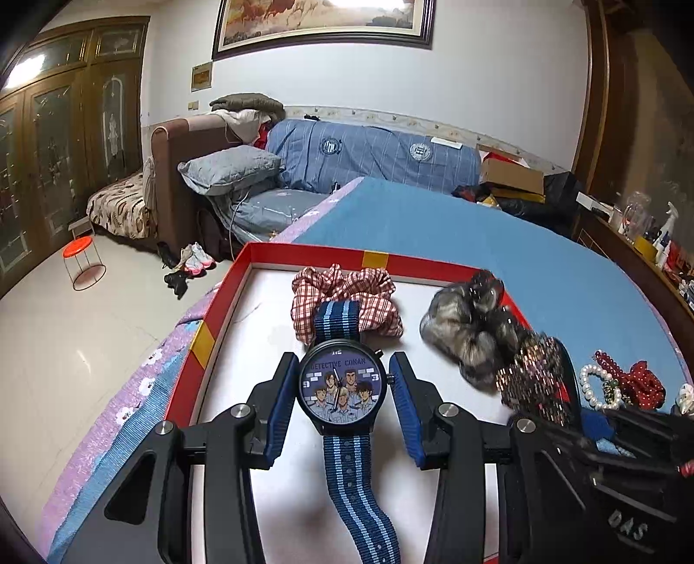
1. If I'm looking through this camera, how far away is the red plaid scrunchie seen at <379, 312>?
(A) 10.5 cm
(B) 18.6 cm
B
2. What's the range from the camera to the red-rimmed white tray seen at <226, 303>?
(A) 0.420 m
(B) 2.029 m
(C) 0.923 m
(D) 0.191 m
D
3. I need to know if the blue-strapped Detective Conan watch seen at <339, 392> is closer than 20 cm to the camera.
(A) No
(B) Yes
B
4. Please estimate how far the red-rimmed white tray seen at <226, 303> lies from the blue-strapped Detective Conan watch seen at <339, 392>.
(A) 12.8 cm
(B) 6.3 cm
A
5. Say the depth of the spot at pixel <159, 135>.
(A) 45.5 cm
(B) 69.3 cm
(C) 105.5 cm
C
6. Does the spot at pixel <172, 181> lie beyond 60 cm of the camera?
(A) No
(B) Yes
B
